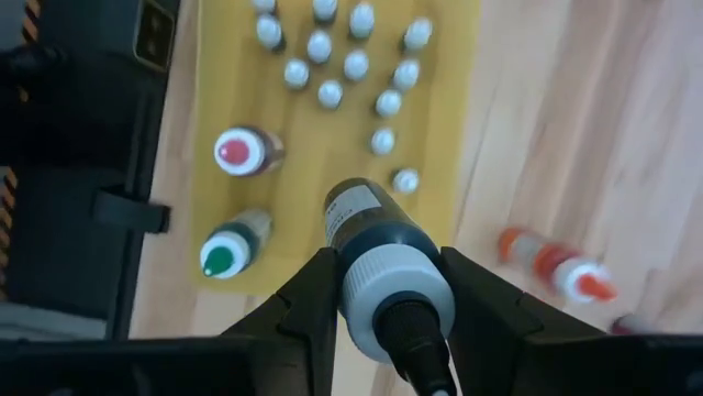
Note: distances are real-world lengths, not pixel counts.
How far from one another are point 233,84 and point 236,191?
0.301ft

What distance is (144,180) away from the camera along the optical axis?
0.306 meters

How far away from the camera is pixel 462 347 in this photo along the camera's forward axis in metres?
0.082

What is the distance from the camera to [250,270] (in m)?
0.323

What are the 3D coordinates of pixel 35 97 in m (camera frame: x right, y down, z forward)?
(-0.263, -0.085, 0.292)

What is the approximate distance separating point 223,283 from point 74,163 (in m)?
0.163

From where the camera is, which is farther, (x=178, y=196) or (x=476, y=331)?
(x=178, y=196)

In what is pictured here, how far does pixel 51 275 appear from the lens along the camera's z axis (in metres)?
0.317

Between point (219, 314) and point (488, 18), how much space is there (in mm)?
359

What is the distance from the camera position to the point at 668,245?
348 mm

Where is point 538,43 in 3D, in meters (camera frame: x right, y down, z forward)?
(0.167, -0.139, 0.315)

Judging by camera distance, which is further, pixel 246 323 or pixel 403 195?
pixel 403 195

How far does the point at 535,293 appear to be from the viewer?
34.7cm

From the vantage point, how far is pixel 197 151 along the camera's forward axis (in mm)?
306

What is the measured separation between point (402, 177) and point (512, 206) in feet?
0.410

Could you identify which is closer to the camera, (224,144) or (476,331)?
(476,331)

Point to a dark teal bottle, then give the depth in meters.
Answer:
[368,226], 0.104 meters

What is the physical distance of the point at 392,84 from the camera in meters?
0.309
